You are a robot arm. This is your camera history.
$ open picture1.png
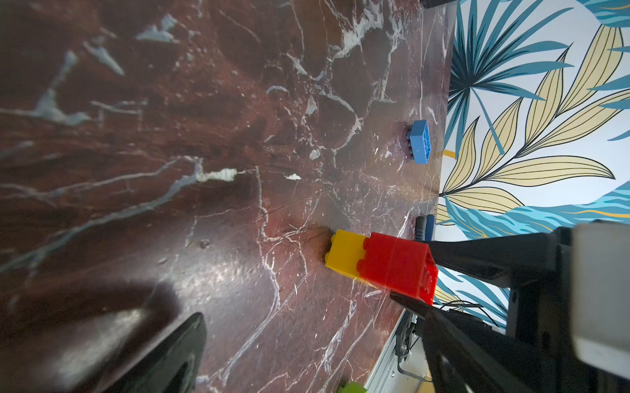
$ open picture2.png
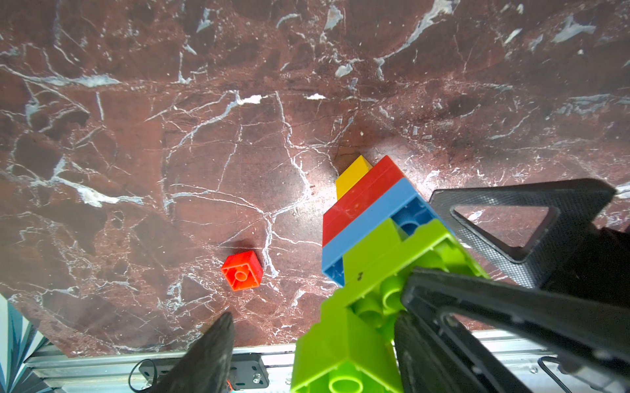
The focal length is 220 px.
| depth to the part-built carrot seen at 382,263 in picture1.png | 6in. |
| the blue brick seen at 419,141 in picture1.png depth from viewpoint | 14in. |
